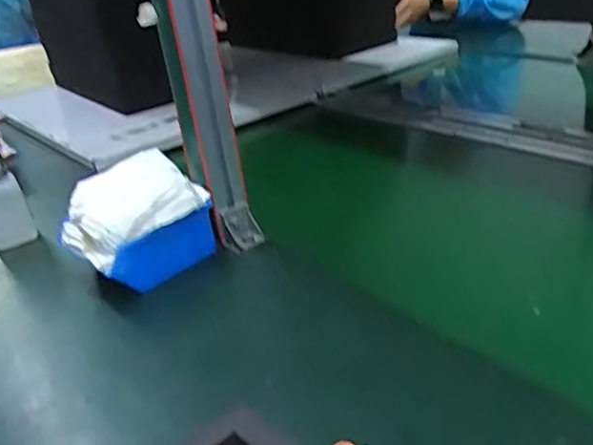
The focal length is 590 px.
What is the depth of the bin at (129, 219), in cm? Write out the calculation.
Endpoints: (79, 256), (201, 186)
Real span ≈ 15.0 cm
Apparent span = √((201 − 79)² + (256 − 186)²) = 141 px
Distance from the camera = focal length × real span ÷ apparent span = 590 × 15.0 ÷ 141 = 62.8 cm
